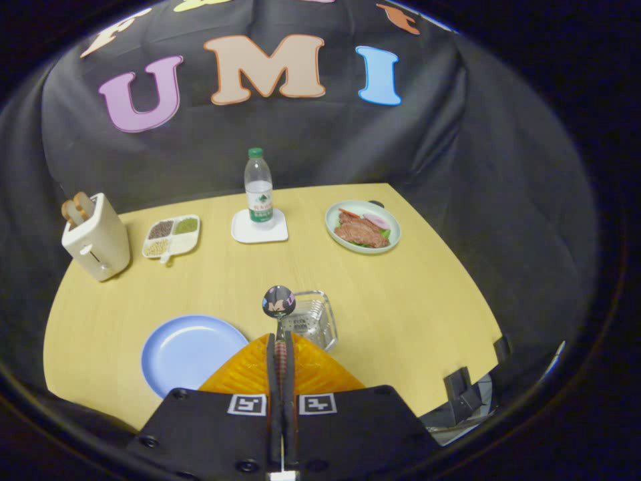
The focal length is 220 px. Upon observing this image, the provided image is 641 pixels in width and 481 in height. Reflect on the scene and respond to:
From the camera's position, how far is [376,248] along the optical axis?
48.1cm

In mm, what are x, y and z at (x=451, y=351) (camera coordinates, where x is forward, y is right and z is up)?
(316, 269, -235)

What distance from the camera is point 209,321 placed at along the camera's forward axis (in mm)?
306

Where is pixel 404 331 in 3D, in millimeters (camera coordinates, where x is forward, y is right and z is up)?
(353, 164, -188)

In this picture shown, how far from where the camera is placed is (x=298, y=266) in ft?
1.501

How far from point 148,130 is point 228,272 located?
1.871 feet

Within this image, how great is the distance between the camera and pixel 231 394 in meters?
0.056

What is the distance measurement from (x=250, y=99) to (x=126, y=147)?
43.9cm

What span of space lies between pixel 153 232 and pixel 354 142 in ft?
2.314

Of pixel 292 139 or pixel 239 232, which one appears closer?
pixel 239 232

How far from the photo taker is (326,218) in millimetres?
542

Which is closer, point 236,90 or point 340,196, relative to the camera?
point 236,90

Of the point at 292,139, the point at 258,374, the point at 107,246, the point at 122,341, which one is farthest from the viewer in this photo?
the point at 292,139

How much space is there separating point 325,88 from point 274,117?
19.8cm

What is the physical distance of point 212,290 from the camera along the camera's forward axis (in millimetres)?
381

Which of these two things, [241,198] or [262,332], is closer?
[262,332]

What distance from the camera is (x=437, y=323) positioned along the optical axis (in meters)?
0.368

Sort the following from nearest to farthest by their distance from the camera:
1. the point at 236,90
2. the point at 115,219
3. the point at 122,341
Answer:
the point at 122,341
the point at 115,219
the point at 236,90

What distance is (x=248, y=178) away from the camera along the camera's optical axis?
429 mm

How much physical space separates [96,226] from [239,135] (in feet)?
1.617

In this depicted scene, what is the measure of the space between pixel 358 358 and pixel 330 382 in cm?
28.1

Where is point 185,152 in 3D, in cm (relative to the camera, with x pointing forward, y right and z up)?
(53.8, -40.7, 32.7)

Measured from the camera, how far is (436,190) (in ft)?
2.890
